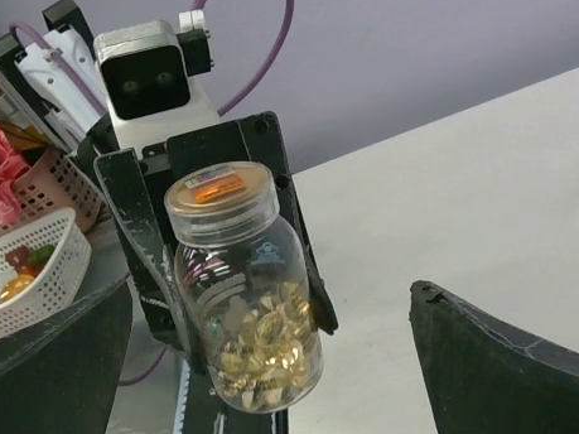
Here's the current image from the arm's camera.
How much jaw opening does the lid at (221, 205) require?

3.8 cm

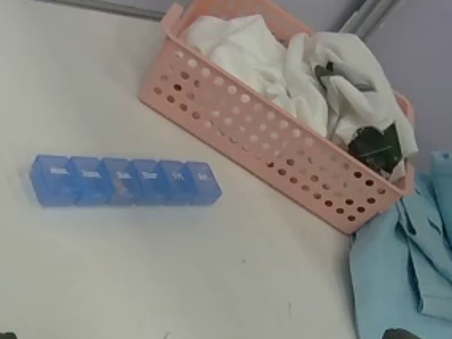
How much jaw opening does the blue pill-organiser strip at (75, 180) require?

3.9 cm

